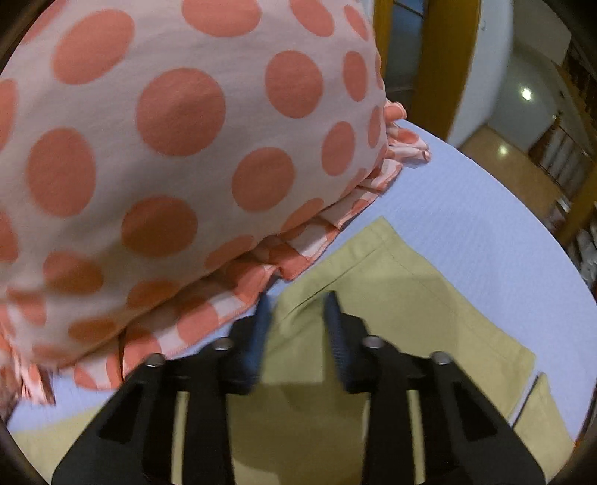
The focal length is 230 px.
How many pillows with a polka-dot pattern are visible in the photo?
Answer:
There is one pillow with a polka-dot pattern.
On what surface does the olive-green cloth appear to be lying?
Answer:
The olive-green cloth appears to be lying on a bed covered with a pale sheet.
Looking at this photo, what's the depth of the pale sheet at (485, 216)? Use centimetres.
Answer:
15.7
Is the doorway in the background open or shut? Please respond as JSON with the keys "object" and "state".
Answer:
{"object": "doorway", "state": "open"}
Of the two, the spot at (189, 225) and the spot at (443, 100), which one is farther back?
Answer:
spot at (443, 100)
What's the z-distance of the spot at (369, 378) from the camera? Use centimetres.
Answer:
6.3
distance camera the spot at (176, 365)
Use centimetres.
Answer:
6.7
